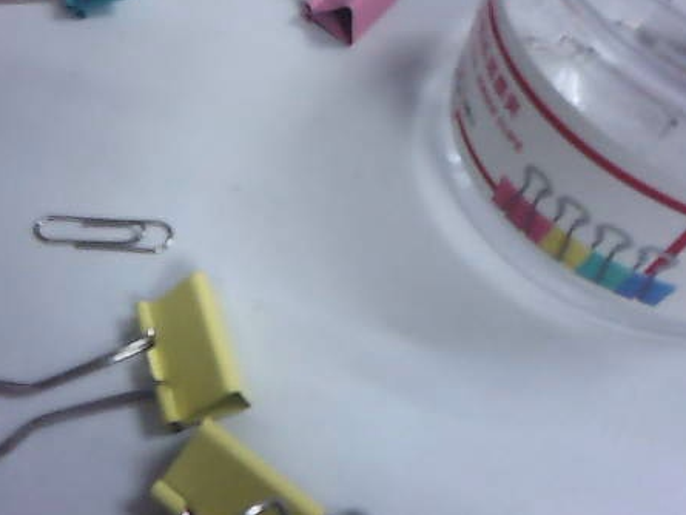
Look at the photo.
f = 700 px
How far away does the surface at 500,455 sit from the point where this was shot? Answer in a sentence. It's about 13.4 cm away.
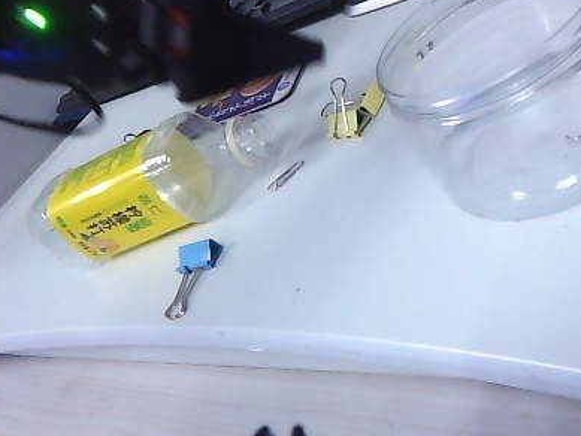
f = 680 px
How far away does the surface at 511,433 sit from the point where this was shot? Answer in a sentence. It's about 27.6 cm away.
